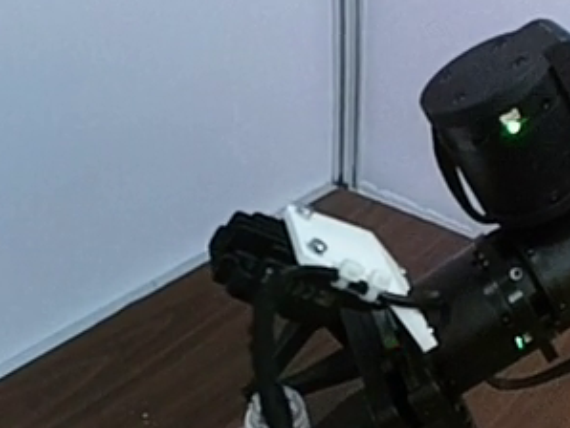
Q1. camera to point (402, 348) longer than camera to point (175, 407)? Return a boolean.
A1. false

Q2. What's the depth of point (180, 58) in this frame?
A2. 66.9 centimeters

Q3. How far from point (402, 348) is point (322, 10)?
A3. 65.4 centimeters

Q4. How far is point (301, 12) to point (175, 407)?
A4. 51.5 centimeters

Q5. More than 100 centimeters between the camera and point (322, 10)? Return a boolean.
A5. false

